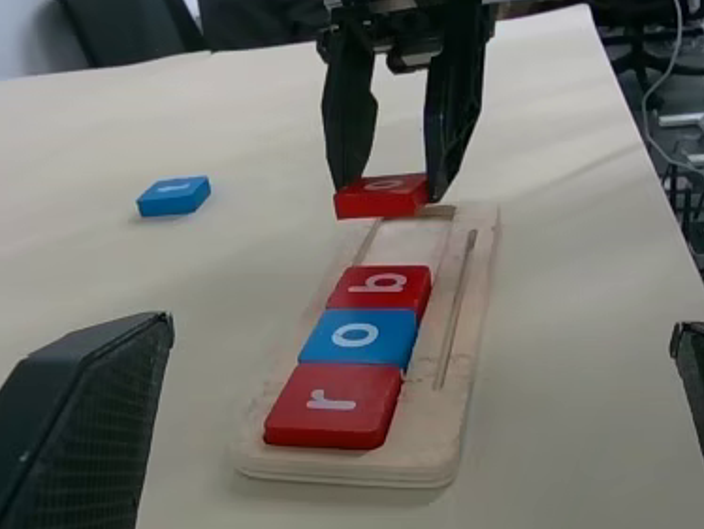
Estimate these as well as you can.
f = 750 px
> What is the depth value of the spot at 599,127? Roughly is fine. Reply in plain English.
By my estimate, the spot at 599,127 is 41 cm from the camera.
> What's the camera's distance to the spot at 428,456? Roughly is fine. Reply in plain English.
By my estimate, the spot at 428,456 is 18 cm from the camera.
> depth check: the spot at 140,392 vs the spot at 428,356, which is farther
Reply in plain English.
Of the spot at 140,392 and the spot at 428,356, the one farther from the camera is the spot at 428,356.
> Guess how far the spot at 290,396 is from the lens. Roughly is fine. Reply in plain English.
Measured from the camera, the spot at 290,396 is 21 cm away.
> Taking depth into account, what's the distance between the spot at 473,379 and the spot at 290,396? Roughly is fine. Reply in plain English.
The estimated distance from the spot at 290,396 to the spot at 473,379 is 5 cm.
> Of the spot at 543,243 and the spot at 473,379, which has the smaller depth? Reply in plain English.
Looking at the spot at 543,243 and the spot at 473,379, the camera sits closer to the spot at 473,379.
